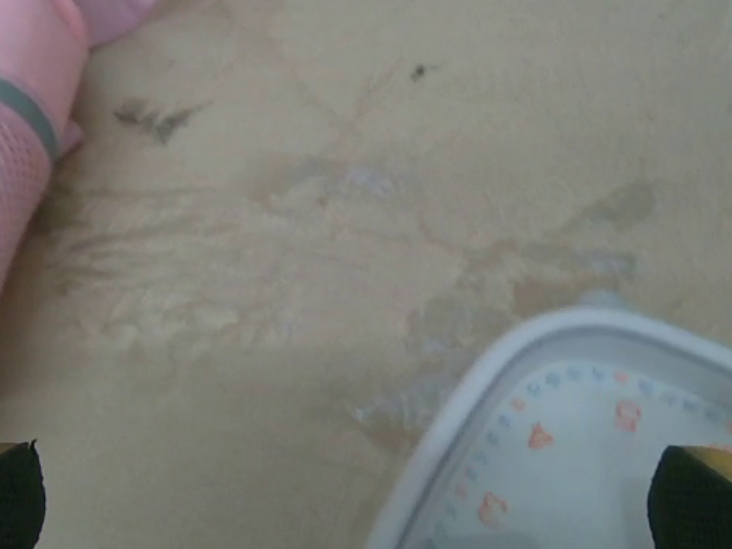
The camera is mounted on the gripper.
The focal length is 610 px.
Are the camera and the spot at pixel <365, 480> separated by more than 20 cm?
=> Nope
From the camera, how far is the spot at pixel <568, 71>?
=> 21.9 cm
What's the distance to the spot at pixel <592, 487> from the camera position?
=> 14.2 cm
